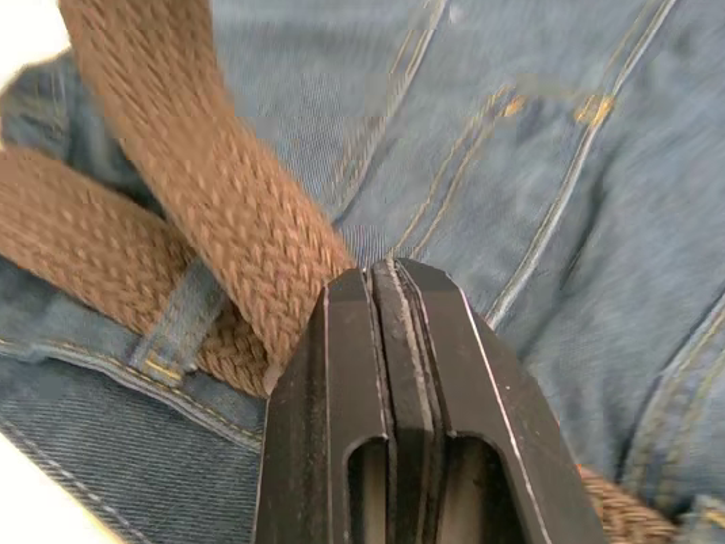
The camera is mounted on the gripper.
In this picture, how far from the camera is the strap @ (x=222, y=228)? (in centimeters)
about 10.6 cm
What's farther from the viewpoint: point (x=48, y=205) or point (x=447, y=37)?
point (x=447, y=37)
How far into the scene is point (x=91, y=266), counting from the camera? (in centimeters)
about 13.8 cm
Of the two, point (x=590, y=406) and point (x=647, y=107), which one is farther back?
point (x=647, y=107)
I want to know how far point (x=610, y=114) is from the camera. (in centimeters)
about 20.5 cm
